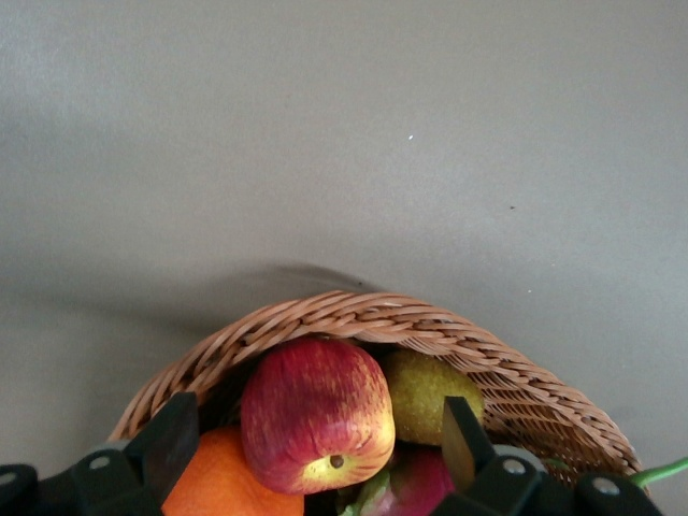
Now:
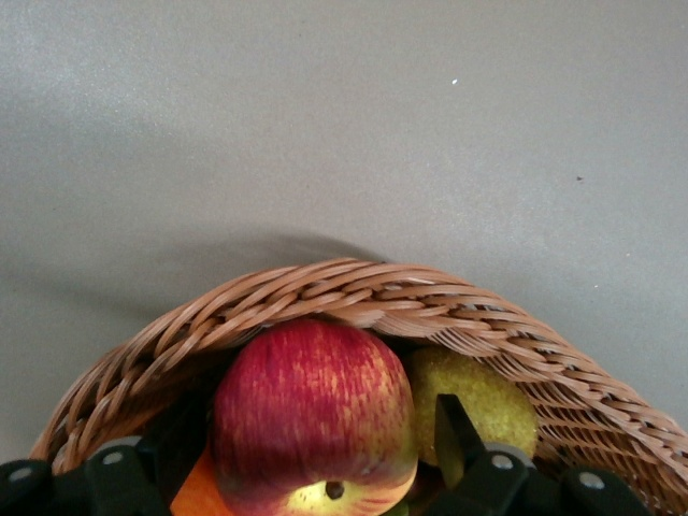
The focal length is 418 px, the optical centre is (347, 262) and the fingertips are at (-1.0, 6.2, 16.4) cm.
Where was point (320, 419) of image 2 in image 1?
[326, 412]
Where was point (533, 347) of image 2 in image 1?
[477, 347]
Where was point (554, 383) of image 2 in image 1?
[494, 372]
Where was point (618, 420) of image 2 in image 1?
[541, 397]
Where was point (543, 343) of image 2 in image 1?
[484, 344]
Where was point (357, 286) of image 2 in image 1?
[344, 312]
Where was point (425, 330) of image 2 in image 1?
[396, 338]
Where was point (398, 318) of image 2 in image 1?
[375, 332]
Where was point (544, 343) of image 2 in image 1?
[485, 344]
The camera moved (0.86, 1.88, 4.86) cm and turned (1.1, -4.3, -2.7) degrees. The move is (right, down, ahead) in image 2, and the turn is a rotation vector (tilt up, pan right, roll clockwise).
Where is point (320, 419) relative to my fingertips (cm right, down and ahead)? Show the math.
Match in image 1: (326, 412)
Lens distortion: small
With the camera's turn undone = (326, 412) rotated by (-1.1, 4.3, 2.7) degrees = (350, 420)
Parallax in x = 350 − 320 = 30 px
Pixels from centre = 350 − 347 = 3 px
Depth = (focal length × move right − pixels from centre × move ahead) / parallax = (418 × 0.86 − 3 × 4.86) / 30 = (359.48 − 14.58) / 30 = 344.9 / 30 = 11.5 cm
Right of the camera = (x − centre x) × depth / focal length = (320 − 347) × 11.5 / 418 = -0.7 cm
Down from the camera = (y − centre y) × depth / focal length = (419 − 262) × 11.5 / 418 = 4.3 cm
From the fingertips = (right, down, depth) − fingertips = (-0.7, 4.3, 11.5) − (-1.0, 6.2, 16.4) = (0.3, -1.9, -4.9) cm
Would the fingertips close on that exact spot? no
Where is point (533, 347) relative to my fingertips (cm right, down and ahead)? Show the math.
Match in image 1: (477, 347)
Lens distortion: small
With the camera's turn undone = (477, 347) rotated by (-1.1, 4.3, 2.7) degrees = (508, 365)
Parallax in x = 508 − 533 = -25 px
Pixels from centre = 508 − 347 = 161 px
Depth = (focal length × move right − pixels from centre × move ahead) / parallax = (418 × 0.86 − 161 × 4.86) / (-25) = (359.48 − 782.46) / (-25) = -422.98 / (-25) = 16.9 cm
Right of the camera = (x − centre x) × depth / focal length = (533 − 347) × 16.9 / 418 = 7.5 cm
Down from the camera = (y − centre y) × depth / focal length = (347 − 262) × 16.9 / 418 = 3.4 cm
From the fingertips = (right, down, depth) − fingertips = (7.5, 3.4, 16.9) − (-1.0, 6.2, 16.4) = (8.5, -2.8, 0.5) cm
Would the fingertips close on that exact spot? no
